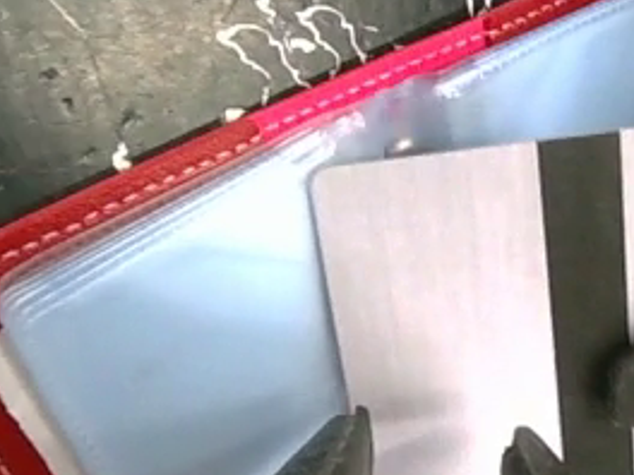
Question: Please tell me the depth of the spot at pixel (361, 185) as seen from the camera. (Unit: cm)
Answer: 14.8 cm

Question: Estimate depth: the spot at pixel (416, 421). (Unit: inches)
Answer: 6.3 in

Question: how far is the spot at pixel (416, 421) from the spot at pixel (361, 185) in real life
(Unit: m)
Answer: 0.043 m

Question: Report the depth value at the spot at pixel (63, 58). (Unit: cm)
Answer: 13.2 cm

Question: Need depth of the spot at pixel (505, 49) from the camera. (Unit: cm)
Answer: 15.7 cm

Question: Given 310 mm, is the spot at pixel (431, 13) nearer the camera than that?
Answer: Yes

